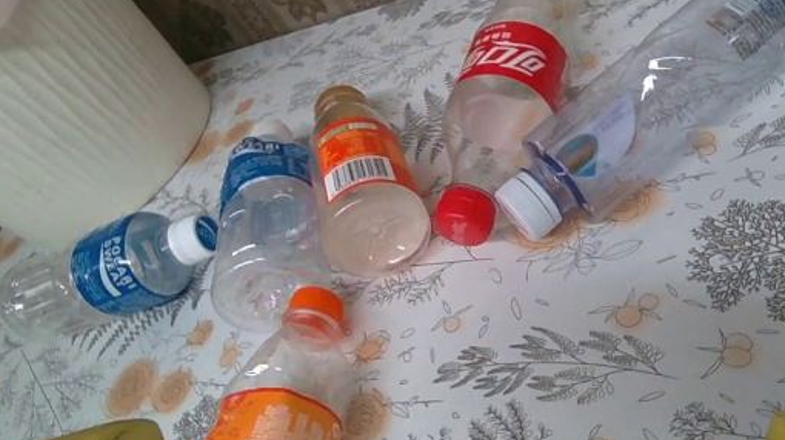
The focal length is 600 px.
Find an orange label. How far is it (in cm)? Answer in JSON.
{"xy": [277, 437], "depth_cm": 25.3}
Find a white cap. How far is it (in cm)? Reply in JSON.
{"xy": [527, 203], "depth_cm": 28.4}
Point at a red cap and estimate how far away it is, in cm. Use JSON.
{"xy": [465, 214], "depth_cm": 29.5}
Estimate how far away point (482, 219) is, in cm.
29.7
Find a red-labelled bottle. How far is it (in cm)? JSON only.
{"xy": [510, 80], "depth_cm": 31.9}
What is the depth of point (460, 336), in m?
0.302
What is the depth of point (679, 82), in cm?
28.3
